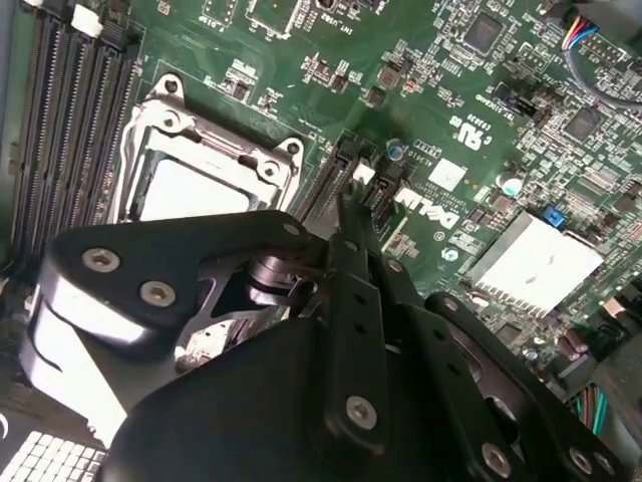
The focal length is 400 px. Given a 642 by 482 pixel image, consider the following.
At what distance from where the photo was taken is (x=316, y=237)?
0.424ft

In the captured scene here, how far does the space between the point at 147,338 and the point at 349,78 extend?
0.13 meters

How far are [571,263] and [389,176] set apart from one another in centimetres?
10.0

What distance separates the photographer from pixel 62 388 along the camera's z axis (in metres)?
0.08

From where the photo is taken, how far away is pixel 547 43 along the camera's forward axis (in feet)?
0.49

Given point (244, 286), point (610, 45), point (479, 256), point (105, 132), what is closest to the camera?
point (244, 286)

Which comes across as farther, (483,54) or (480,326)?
(483,54)

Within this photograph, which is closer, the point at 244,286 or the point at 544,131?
the point at 244,286

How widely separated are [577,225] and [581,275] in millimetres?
24

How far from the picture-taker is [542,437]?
0.279 ft

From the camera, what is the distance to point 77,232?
0.252ft

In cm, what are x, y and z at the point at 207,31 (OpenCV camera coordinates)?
(-4.4, -8.0, 15.3)

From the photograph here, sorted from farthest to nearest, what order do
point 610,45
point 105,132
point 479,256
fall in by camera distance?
point 479,256 > point 105,132 > point 610,45

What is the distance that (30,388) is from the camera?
23.5 centimetres

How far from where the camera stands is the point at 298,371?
0.248ft

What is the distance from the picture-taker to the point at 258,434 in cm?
6.1

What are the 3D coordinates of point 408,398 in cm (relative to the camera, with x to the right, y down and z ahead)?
(1.8, 3.3, 8.0)

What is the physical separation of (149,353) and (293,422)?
2.9 cm

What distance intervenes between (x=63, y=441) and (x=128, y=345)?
0.22 m

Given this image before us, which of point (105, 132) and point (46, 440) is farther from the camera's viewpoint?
point (46, 440)

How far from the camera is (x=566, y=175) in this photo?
17.6cm

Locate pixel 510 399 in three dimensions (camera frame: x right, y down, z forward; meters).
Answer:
(0.047, 0.040, 0.097)

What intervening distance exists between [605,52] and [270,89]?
0.13m
